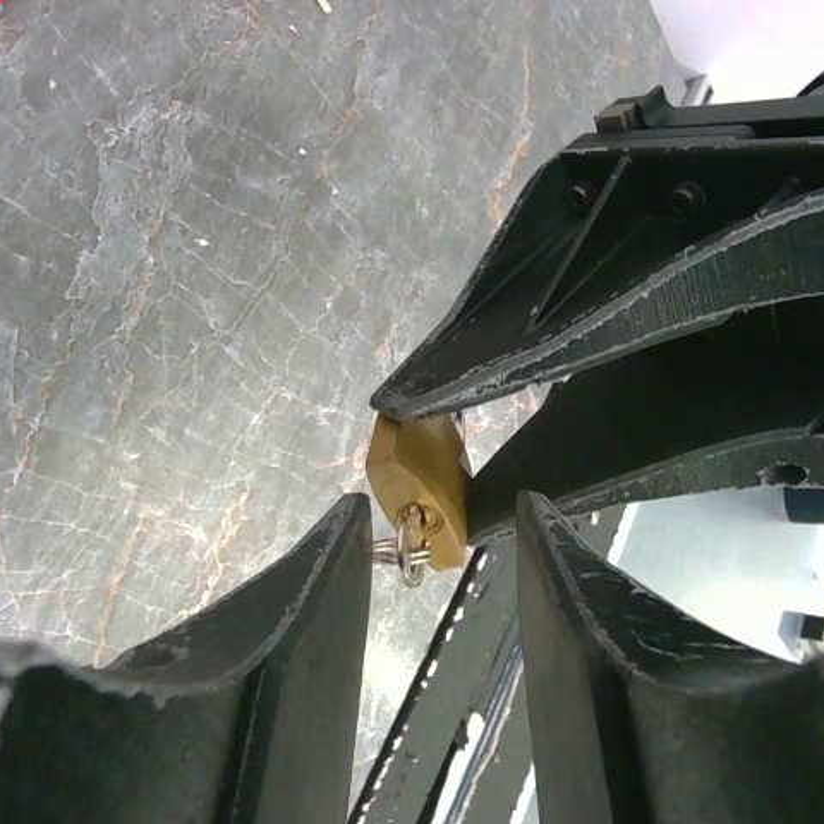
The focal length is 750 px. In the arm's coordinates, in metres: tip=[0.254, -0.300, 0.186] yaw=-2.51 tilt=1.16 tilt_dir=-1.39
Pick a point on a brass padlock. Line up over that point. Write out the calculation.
Brass padlock: pixel (416, 462)
Where the gripper would land: (396, 505)
Gap right in the picture: about 0.004 m
Gap up in the picture: about 0.009 m
Picture right, in the arm's axes = (cos(yaw), sin(yaw)) = (cos(-2.51), sin(-2.51)) = (-0.807, -0.590)
Picture up, in the arm's axes = (-sin(yaw), cos(yaw)) = (0.590, -0.807)
Move = gap right * picture right + gap up * picture up = 0.004 * (-0.807, -0.590) + 0.009 * (0.590, -0.807) = (0.002, -0.010) m
Target = tip + move = (0.254, -0.300) + (0.002, -0.010) = (0.256, -0.310) m
Length of the move = sqrt(0.002^2 + (-0.010)^2) = 0.010 m
Lined up before the move (within 0.02 m)? 0.010 < 0.02, so yes
